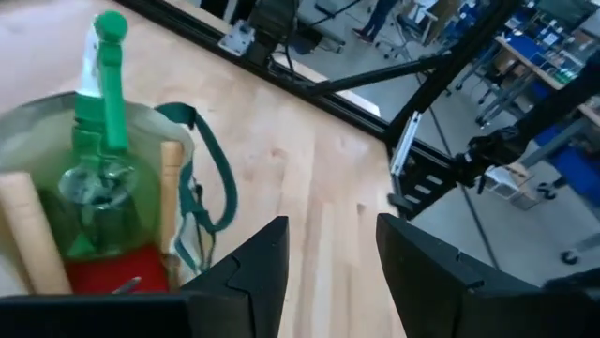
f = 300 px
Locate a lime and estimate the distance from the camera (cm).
Not found.

camera to pixel (412, 63) distance pls
Answer in cm. Number only.
62.6

Locate the green spray bottle with one point.
(101, 178)

Straight-line distance, pixel (343, 298) to pixel (215, 73) in cm? Number only.
46.1

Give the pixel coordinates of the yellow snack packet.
Yellow snack packet not visible.

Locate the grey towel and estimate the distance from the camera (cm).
Grey towel not visible.

Find the loop handle. Give the pixel, then the depth in cm.
(211, 178), 41.4 cm

